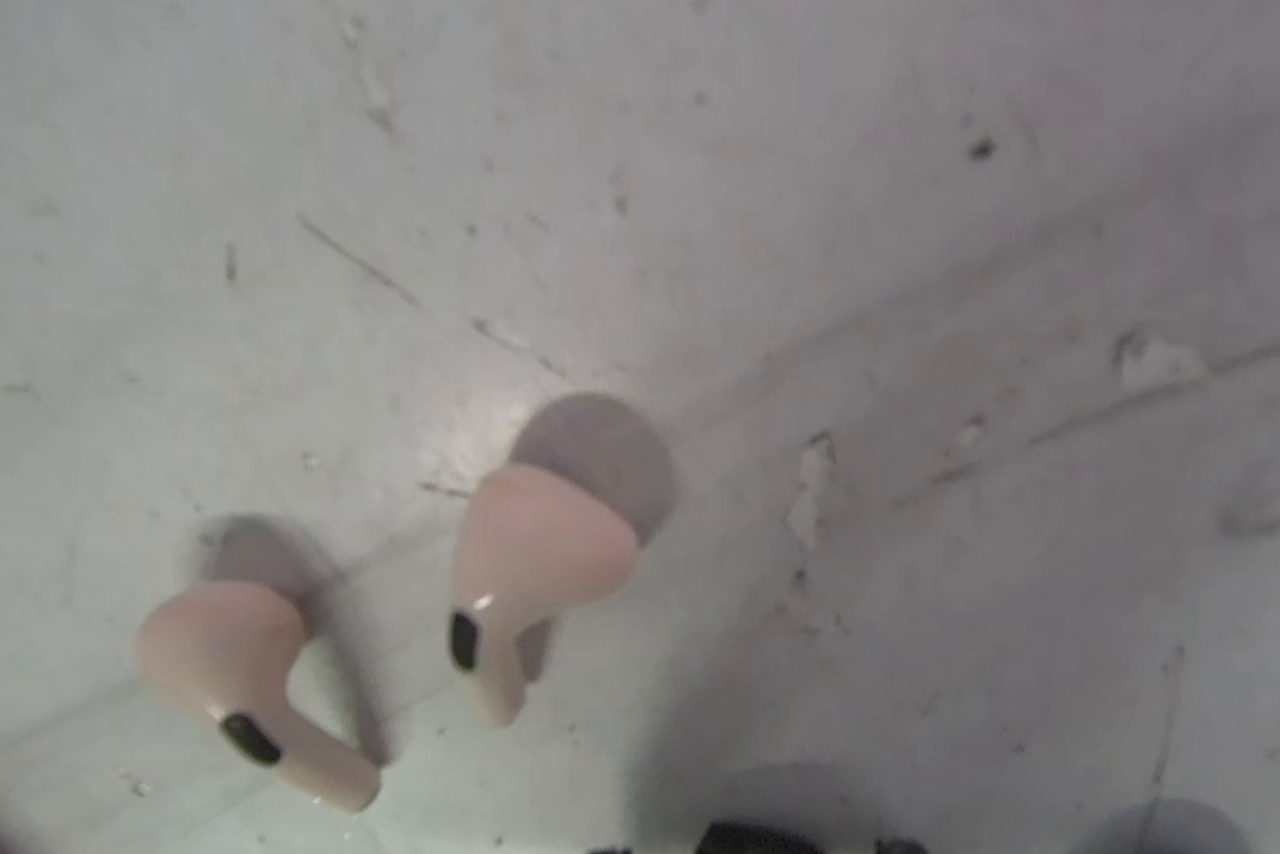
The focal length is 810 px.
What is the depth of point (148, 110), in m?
0.07
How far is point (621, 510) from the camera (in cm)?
8.3
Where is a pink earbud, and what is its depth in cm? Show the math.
Location: (548, 552)
Edges: (452, 657), (586, 492)
Size in the image = √((586 − 452)² + (657 − 492)²) = 213 px
Physical size ≈ 1.9 cm
Depth = focal length × physical size / size in the image = 810 × 1.9 / 213 = 7.2 cm
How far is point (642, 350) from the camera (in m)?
0.08
